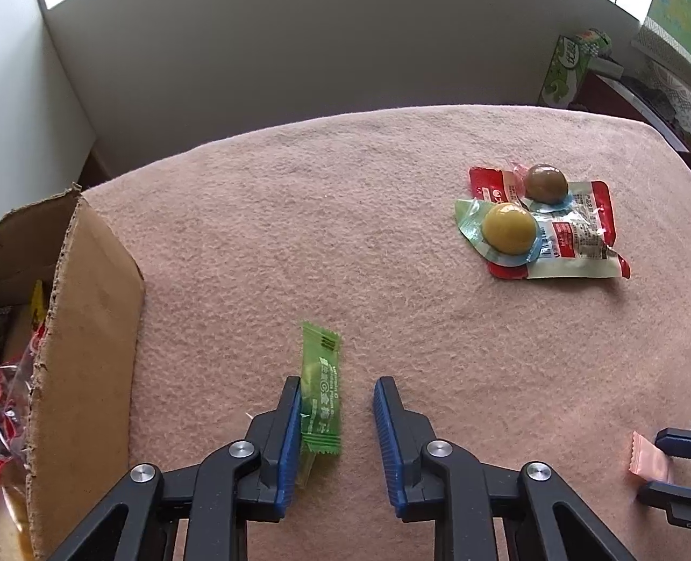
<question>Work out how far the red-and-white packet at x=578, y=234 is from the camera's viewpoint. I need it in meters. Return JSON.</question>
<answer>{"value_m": 0.15}</answer>
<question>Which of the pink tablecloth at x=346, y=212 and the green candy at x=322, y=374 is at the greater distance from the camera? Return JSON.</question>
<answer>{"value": "pink tablecloth"}</answer>
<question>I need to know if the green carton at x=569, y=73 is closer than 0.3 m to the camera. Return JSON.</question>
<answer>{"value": false}</answer>
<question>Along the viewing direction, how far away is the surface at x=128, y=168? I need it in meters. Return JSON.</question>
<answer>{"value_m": 0.58}</answer>
